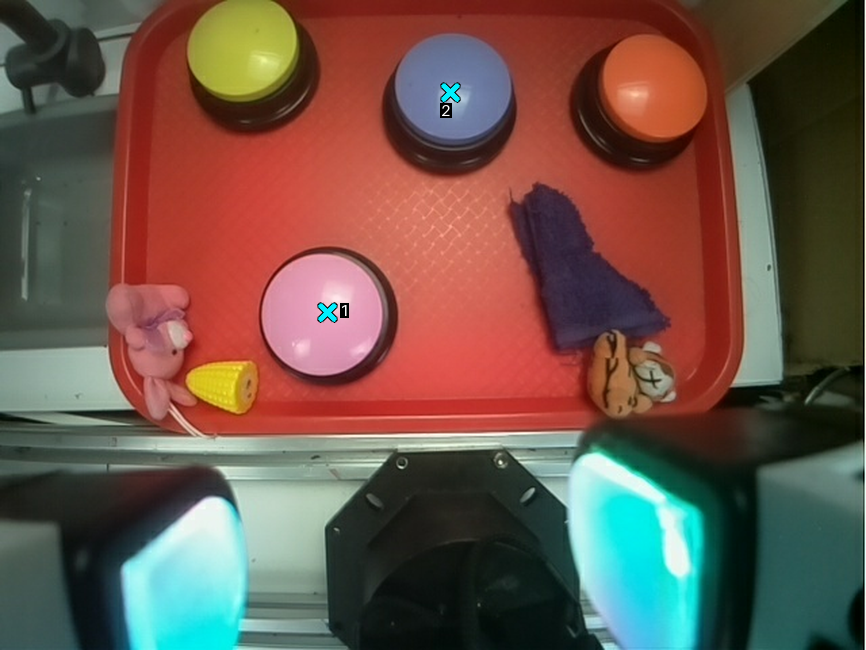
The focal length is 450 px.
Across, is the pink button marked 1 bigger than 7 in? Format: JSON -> {"answer": false}
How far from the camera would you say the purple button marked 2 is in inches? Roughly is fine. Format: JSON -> {"answer_in": 10}
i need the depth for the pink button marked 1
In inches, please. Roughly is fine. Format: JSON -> {"answer_in": 10}
